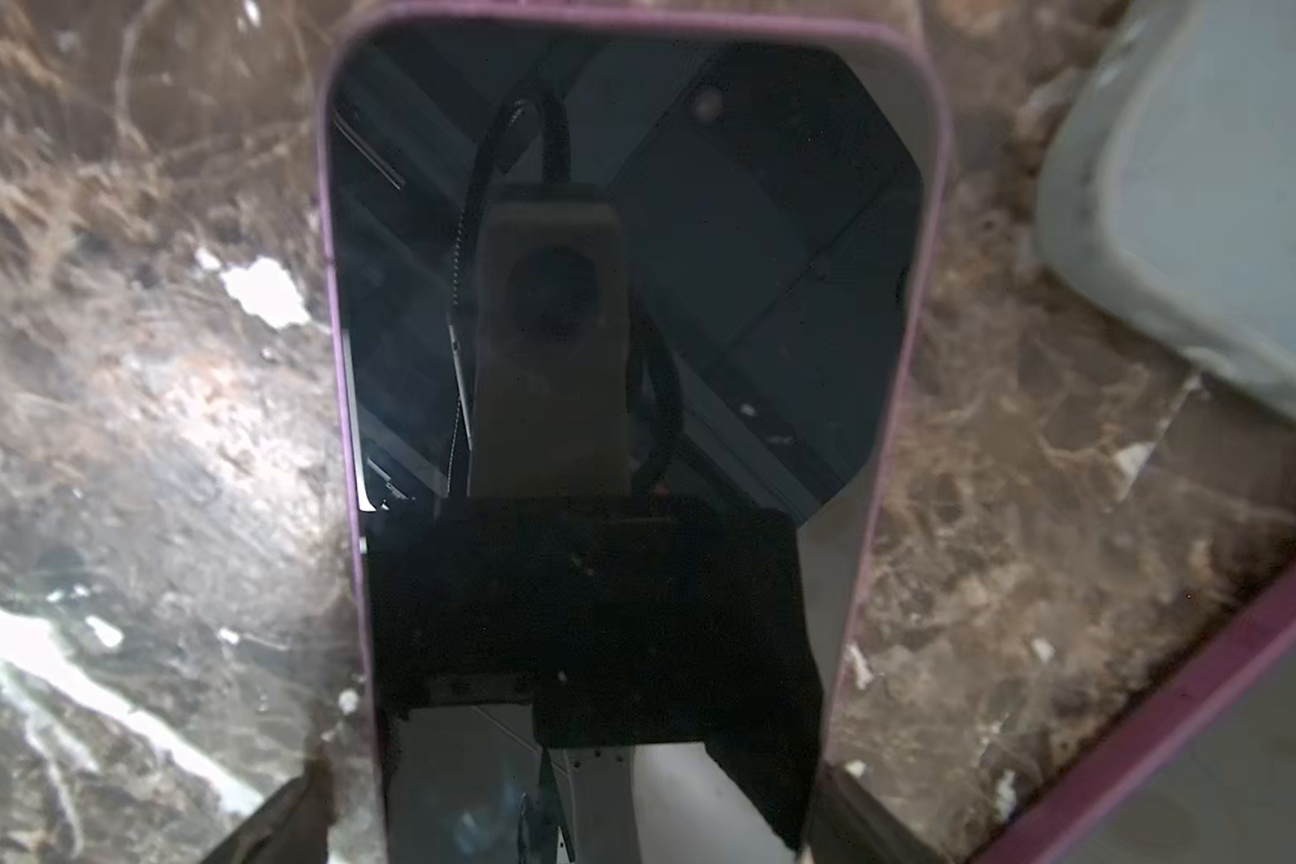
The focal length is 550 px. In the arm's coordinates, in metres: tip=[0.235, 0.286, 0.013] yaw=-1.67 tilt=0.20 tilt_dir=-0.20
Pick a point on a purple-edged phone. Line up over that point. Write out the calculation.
Purple-edged phone: pixel (623, 356)
Spot straight below the gripper: (560, 794)
Gap right in the picture ≈ 0.009 m
Gap up in the picture ≈ 0.069 m
Picture right, in the arm's axes = (cos(yaw), sin(yaw)) = (cos(-1.67), sin(-1.67)) = (-0.099, -0.995)
Picture up, in the arm's axes = (-sin(yaw), cos(yaw)) = (0.995, -0.099)
Move = gap right × picture right + gap up × picture up = 0.009 × (-0.099, -0.995) + 0.069 × (0.995, -0.099) = (0.068, -0.016) m
Goal = tip + move = (0.235, 0.286) + (0.068, -0.016) = (0.303, 0.270) m
Length of the move = √(0.068² + (-0.016)²) = 0.070 m
Lined up already (within 0.02 m)? 0.070 ≥ 0.02, so no
